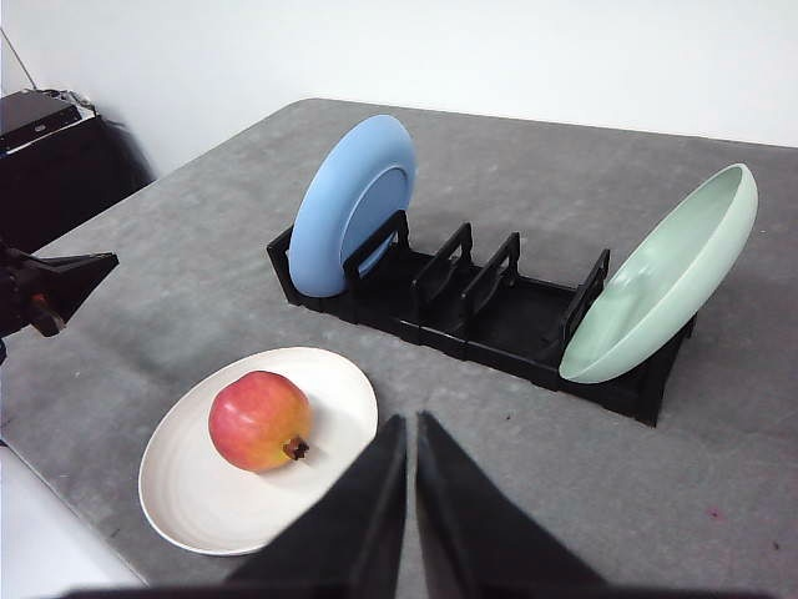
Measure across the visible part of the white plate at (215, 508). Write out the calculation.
Real size ≈ 20.0 cm
Edges: (162, 535), (340, 357)
Size in pixels = √((340 − 162)² + (535 − 357)²) = 252 px
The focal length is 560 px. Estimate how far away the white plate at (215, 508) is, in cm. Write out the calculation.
Distance from the camera = focal length × real size / size in pixels = 560 × 20.0 / 252 = 44.4 cm
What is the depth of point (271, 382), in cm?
45.2
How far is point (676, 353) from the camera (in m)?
0.47
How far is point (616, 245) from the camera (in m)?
0.62
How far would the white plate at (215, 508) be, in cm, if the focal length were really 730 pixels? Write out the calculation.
Distance from the camera = focal length × real size / size in pixels = 730 × 20.0 / 252 = 57.9 cm
